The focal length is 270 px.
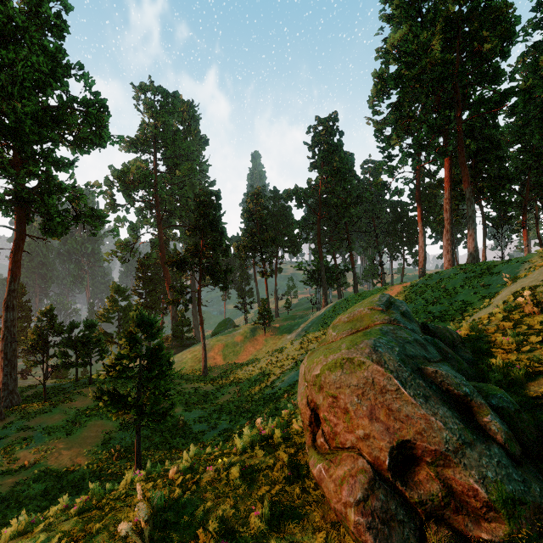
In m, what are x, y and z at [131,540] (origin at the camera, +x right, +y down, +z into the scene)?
(-2.01, 3.84, 3.88)

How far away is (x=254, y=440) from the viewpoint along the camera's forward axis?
6.27 metres

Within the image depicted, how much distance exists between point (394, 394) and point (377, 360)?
502 millimetres

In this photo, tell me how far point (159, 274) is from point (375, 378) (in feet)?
219

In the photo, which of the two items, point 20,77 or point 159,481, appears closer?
point 159,481

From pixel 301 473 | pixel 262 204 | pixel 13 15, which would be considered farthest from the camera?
pixel 262 204

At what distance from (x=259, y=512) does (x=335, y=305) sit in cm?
3540

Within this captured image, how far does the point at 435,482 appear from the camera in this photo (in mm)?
3141

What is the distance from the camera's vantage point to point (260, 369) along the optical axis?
97.3 ft

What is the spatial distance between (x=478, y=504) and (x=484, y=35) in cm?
3719

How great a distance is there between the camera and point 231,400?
24.5m

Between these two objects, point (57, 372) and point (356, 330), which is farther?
point (57, 372)

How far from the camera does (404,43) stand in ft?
108

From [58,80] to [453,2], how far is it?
3646 centimetres

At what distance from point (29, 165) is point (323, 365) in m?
28.8

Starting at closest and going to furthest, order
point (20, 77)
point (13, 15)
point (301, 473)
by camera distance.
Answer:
point (301, 473) < point (20, 77) < point (13, 15)

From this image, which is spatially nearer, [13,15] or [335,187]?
[13,15]

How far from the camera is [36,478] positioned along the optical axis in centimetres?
1384

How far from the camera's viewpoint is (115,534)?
4.34 metres

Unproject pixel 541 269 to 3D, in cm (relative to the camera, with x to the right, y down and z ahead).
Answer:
(1159, -9, 1165)

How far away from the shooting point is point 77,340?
26.4 meters

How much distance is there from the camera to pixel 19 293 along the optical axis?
2429 inches

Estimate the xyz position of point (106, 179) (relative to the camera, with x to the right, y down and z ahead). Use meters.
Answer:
(-30.96, -17.27, 50.94)
